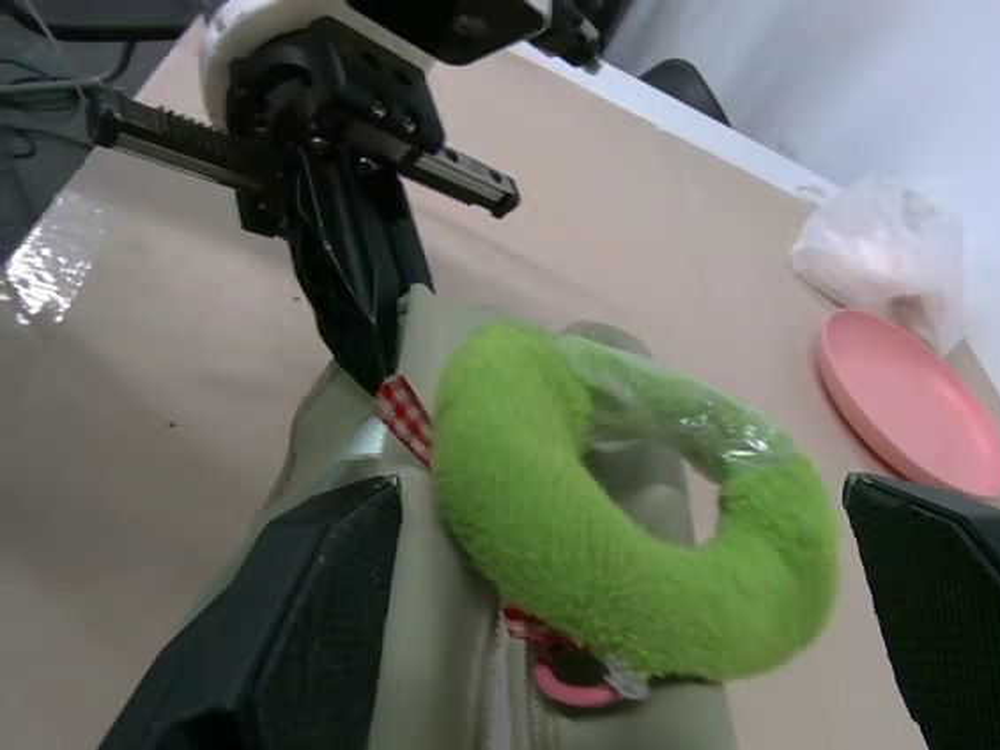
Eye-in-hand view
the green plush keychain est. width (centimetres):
7.1
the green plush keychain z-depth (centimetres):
10.7
